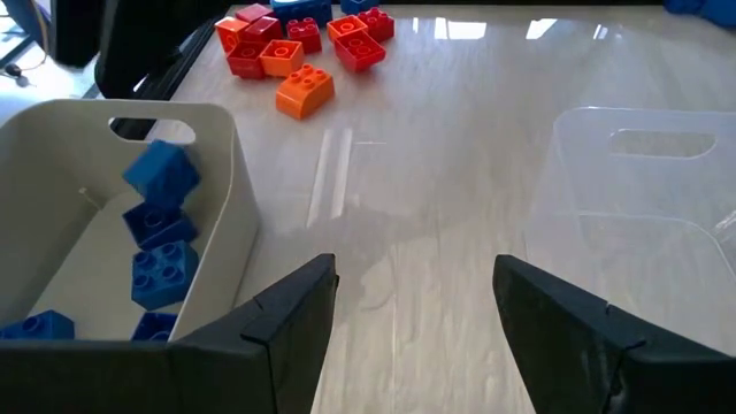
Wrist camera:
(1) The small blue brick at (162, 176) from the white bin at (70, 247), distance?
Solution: 9.7cm
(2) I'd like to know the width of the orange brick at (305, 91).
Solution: 5.3cm
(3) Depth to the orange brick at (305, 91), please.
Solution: 32.1cm
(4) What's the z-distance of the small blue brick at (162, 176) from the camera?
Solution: 22.2cm
